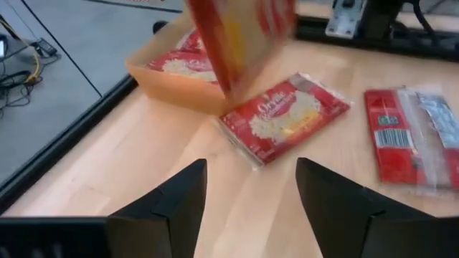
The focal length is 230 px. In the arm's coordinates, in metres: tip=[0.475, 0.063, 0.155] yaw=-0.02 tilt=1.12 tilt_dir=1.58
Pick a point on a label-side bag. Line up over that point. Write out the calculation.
Label-side bag: pixel (276, 120)
Going straight down, the gripper lands: below the image
Offset right in the image ≈ 0.043 m
Offset up in the image ≈ 0.169 m
Image right, in the arm's axes = (cos(yaw), sin(yaw)) = (cos(-0.02), sin(-0.02)) = (1.000, -0.020)
Image up, in the arm's axes = (-sin(yaw), cos(yaw)) = (0.020, 1.000)
Move = offset right × image right + offset up × image up = 0.043 × (1.000, -0.020) + 0.169 × (0.020, 1.000) = (0.046, 0.168) m
Target = tip + move = (0.475, 0.063) + (0.046, 0.168) = (0.521, 0.231) m
Length of the move = √(0.046² + 0.168²) = 0.174 m
Already lined up (within 0.02 m)? 0.174 ≥ 0.02, so no
